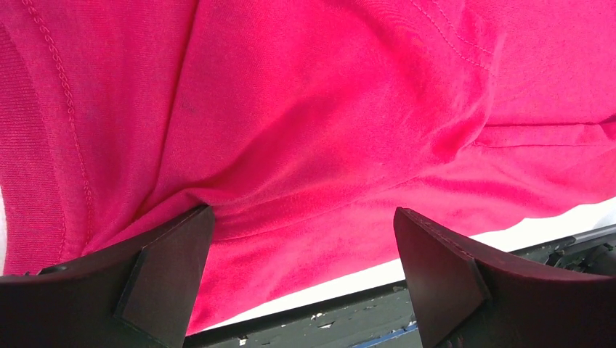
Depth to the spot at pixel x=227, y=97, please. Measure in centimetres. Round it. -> 13 cm
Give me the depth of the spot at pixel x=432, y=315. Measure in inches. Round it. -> 4 in
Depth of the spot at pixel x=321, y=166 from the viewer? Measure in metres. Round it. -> 0.15 m
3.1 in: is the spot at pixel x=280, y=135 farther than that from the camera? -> yes
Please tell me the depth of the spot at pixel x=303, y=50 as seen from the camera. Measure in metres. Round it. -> 0.13 m
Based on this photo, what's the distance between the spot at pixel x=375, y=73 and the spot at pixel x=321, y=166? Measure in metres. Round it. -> 0.05 m
